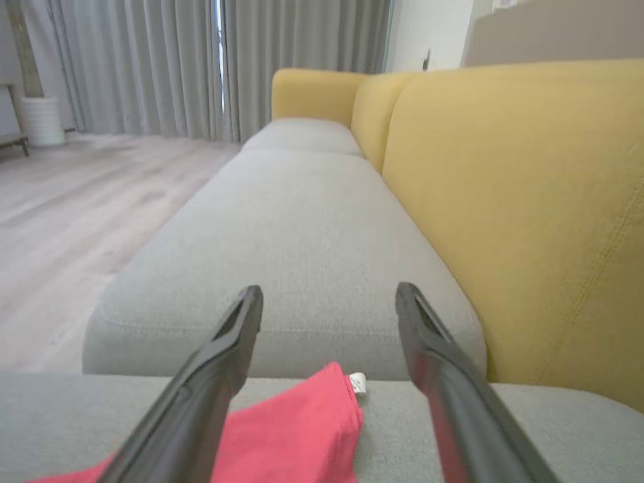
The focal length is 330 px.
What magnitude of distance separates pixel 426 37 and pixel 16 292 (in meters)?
2.191

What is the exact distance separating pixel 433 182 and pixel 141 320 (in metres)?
0.665

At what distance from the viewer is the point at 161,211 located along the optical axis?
62.64 inches

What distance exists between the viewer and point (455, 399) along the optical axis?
0.066 m

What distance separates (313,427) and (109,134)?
12.433 ft

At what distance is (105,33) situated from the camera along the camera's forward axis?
9.732ft

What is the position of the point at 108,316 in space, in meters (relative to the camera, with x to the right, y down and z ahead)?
(-0.274, 0.096, 0.416)

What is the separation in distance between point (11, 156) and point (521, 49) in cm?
306.8

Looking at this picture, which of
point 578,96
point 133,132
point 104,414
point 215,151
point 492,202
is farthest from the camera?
point 133,132

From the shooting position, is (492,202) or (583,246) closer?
(583,246)

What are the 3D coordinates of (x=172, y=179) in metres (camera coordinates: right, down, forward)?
(-0.915, -0.378, 2.064)

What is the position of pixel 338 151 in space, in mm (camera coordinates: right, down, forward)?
(68, -373, 1411)

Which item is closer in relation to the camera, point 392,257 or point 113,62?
point 392,257

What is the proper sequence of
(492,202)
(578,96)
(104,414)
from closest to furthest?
(104,414)
(578,96)
(492,202)

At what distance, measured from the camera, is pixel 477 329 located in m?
0.460

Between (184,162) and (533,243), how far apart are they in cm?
249.7

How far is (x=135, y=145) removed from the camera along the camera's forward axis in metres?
2.869

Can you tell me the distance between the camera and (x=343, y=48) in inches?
120.06

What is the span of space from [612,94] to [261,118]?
3.195 m

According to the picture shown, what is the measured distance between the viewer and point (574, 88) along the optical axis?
16.57 inches

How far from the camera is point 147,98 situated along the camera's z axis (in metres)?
3.180

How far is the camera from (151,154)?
8.533ft

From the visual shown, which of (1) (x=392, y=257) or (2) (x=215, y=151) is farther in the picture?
(2) (x=215, y=151)
